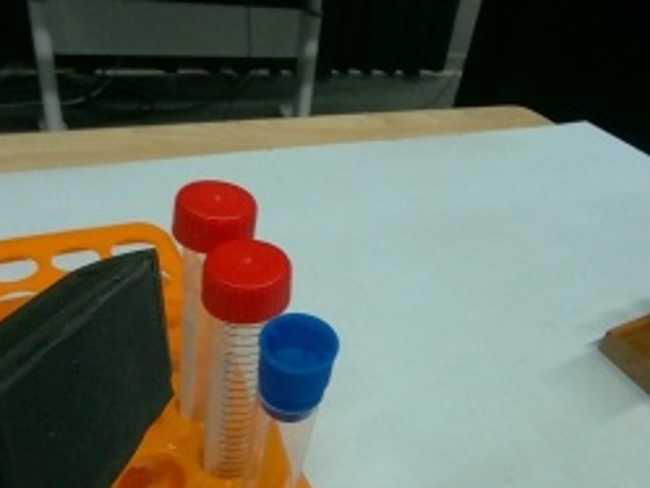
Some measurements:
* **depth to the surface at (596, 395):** 28.0 centimetres
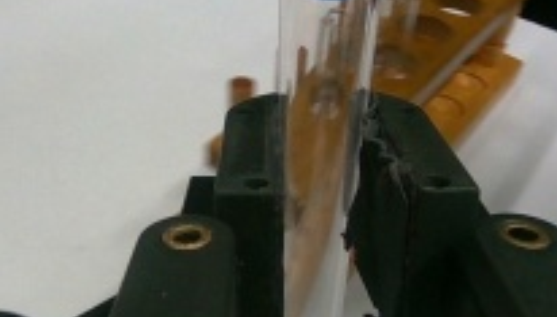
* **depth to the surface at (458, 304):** 8.0 centimetres
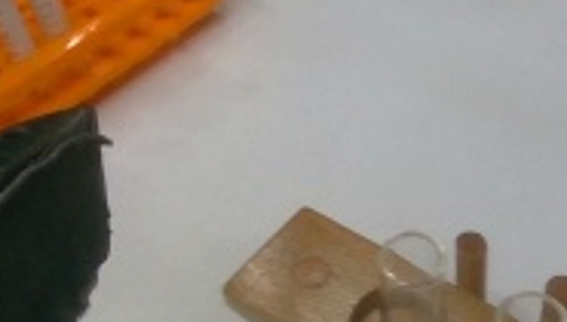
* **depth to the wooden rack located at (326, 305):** 17.5 centimetres
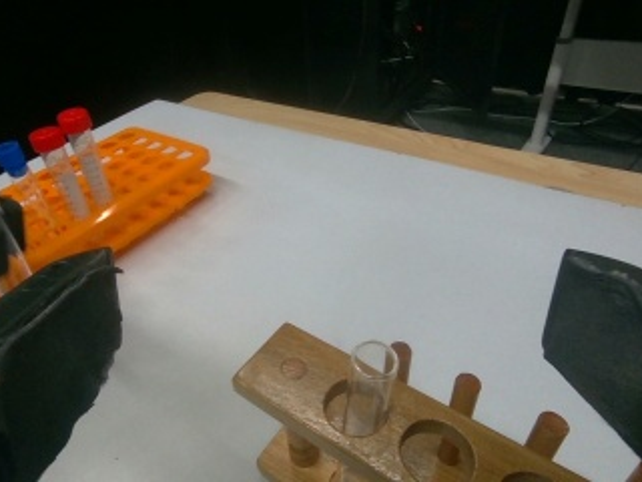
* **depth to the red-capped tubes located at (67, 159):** 29.5 centimetres
